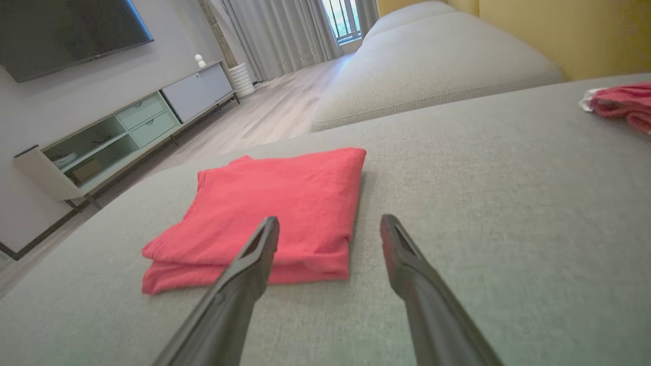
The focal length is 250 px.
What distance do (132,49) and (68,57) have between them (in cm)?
60.7

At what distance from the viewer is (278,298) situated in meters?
0.191

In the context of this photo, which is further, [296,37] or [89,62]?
[296,37]

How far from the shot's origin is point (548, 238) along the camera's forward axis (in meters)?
0.158

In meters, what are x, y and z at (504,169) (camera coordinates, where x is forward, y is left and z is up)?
(0.213, -0.154, 0.029)

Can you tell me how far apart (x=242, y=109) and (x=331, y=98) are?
7.686 ft

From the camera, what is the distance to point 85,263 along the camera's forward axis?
1.129 feet

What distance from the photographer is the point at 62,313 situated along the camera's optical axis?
0.914 feet

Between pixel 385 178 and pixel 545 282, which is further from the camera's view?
pixel 385 178

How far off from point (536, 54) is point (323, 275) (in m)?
0.639

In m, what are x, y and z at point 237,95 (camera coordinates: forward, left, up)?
(3.127, 1.107, 1.355)

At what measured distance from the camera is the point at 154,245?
25.1cm

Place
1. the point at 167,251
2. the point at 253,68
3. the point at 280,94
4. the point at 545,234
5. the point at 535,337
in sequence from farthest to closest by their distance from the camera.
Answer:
the point at 253,68
the point at 280,94
the point at 167,251
the point at 545,234
the point at 535,337

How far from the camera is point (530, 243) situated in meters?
0.160

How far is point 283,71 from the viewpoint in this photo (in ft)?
12.080

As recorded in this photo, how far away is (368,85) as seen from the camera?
24.22 inches

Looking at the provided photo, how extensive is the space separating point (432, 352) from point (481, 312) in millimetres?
106

